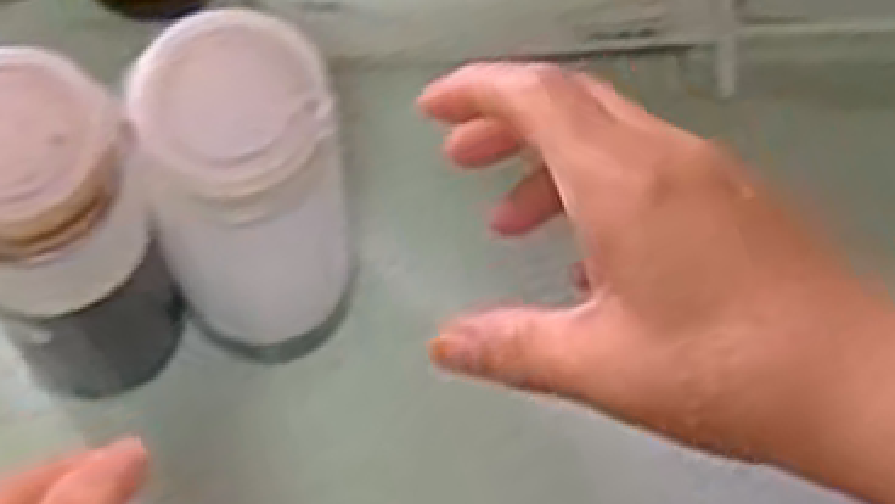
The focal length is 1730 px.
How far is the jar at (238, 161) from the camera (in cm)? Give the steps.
Edges: (209, 10), (289, 357)
Physical size ≈ 11.5 cm
Size in pixels = √((289 − 209)² + (357 − 10)²) = 356 px
Depth = focal length × physical size ÷ size in pixels = 1730 × 11.5 ÷ 356 = 55.9 cm
